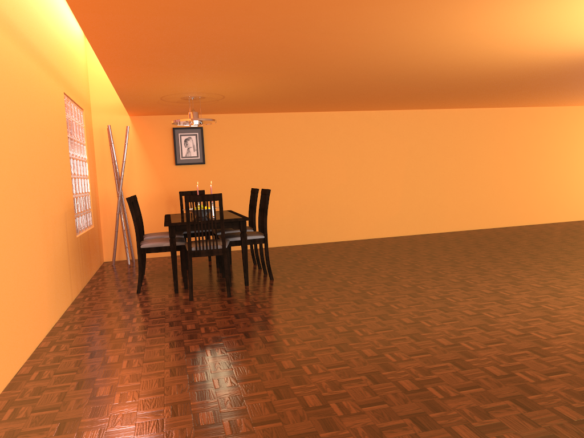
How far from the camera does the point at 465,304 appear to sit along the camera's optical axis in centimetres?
333

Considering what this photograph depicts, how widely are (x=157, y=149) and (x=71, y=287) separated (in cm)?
252

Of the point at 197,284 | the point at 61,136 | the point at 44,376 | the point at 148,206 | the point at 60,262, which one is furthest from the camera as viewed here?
the point at 148,206

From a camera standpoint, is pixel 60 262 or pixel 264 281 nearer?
pixel 60 262

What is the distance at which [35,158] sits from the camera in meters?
3.17

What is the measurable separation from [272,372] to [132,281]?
277cm

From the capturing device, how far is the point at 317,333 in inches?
113

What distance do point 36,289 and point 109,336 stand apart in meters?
0.51

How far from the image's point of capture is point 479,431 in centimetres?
172

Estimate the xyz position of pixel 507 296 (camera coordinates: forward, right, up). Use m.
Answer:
(3.48, 1.48, -0.53)

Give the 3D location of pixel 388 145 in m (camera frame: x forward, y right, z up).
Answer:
(6.83, 1.30, 1.00)

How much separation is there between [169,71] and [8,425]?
2.57m

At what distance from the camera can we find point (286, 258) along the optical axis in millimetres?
5616

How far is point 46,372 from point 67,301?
142 centimetres

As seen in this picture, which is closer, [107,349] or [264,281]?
[107,349]

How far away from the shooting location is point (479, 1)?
8.24ft

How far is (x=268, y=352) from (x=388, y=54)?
87.2 inches

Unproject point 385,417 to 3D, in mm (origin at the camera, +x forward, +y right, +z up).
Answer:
(1858, 343, -728)

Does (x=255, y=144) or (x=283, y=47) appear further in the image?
(x=255, y=144)

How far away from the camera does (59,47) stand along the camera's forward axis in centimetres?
423

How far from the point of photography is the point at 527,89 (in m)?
5.60

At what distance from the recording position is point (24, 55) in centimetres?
310

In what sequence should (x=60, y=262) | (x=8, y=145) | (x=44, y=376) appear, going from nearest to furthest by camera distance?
(x=44, y=376) < (x=8, y=145) < (x=60, y=262)
